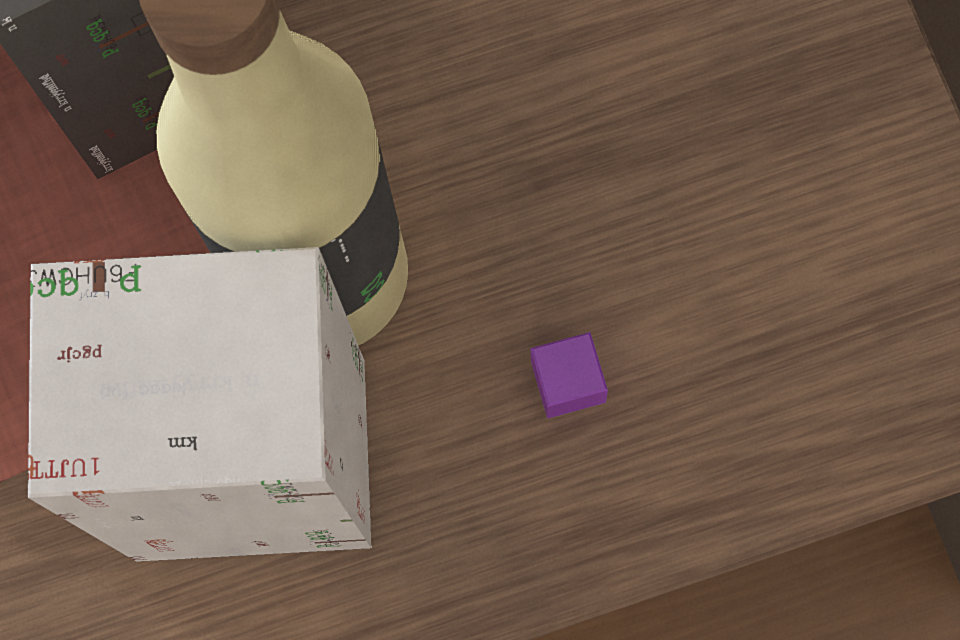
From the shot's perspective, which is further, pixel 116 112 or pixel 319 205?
pixel 116 112

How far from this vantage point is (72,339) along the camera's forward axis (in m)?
0.493

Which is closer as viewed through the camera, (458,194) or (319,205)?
(319,205)

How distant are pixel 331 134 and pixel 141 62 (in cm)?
12.9

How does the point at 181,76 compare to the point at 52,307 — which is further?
the point at 52,307

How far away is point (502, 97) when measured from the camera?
2.138 feet

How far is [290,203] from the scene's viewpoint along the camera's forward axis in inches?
19.14

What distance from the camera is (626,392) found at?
0.623 m

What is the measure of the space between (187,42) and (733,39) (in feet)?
0.965

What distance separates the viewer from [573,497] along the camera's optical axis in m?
0.614

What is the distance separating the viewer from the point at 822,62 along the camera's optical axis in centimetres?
65.1

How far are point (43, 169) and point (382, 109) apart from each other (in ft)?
0.404

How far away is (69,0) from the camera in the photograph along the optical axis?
1.732ft

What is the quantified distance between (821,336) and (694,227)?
0.058 meters

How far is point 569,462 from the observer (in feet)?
2.024

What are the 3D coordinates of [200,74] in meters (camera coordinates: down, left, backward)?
(-0.058, 0.066, -0.428)

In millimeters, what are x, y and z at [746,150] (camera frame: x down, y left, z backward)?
(-60, -94, -644)

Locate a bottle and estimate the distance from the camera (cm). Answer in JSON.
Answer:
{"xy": [277, 149], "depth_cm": 46.8}
